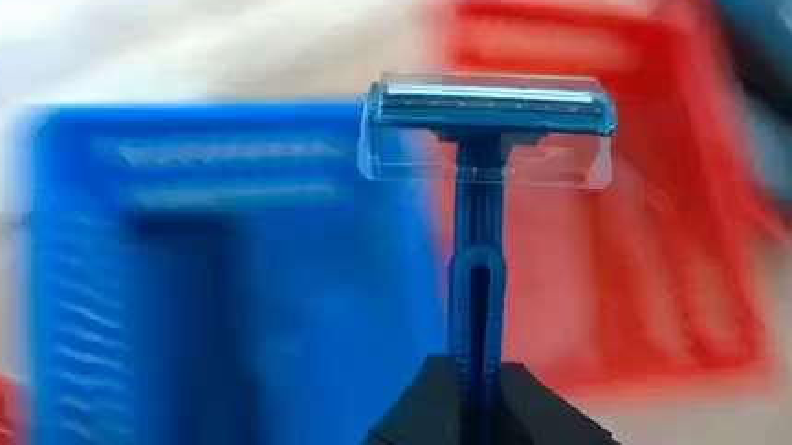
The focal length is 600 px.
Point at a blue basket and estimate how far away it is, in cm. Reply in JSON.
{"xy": [235, 310], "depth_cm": 22.5}
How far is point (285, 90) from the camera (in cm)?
25.9
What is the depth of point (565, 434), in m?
0.07
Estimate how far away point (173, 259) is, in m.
0.22
